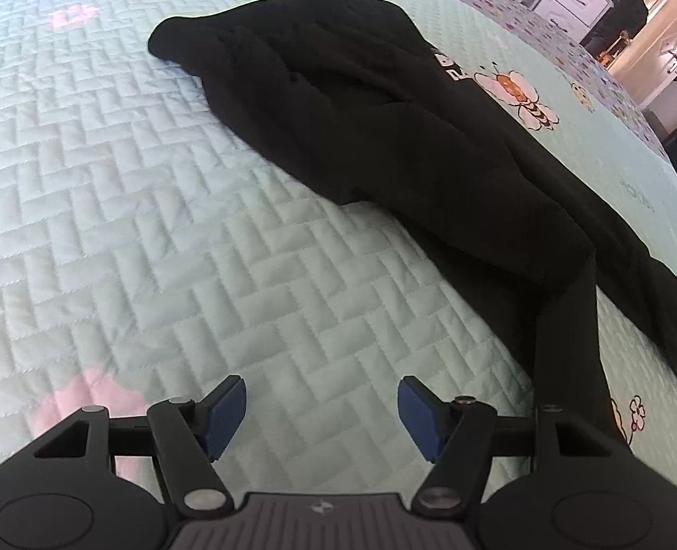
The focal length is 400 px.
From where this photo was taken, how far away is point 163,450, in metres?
~0.073 metres.
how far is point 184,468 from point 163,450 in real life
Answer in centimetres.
~0.9 centimetres.
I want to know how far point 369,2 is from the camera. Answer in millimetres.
~350 millimetres.
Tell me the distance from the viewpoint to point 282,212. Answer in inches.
~8.4 inches.
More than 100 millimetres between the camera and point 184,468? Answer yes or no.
No.
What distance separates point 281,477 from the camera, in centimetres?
~14.5 centimetres.
